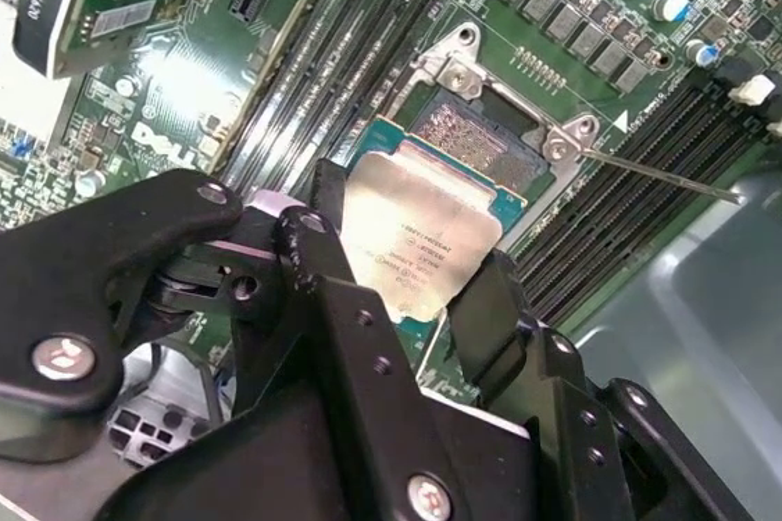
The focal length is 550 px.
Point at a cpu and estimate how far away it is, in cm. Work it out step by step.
Position in the image: (422, 245)
Edge pixels: (344, 193), (476, 269)
Apparent size = √((476 − 344)² + (269 − 193)²) = 152 px
True size ≈ 4.2 cm
Depth = focal length × true size / apparent size = 550 × 4.2 / 152 = 15.2 cm
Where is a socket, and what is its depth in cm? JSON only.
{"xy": [485, 141], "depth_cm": 20.5}
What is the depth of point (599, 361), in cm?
23.1
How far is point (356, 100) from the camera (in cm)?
20.0
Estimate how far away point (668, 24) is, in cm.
18.5
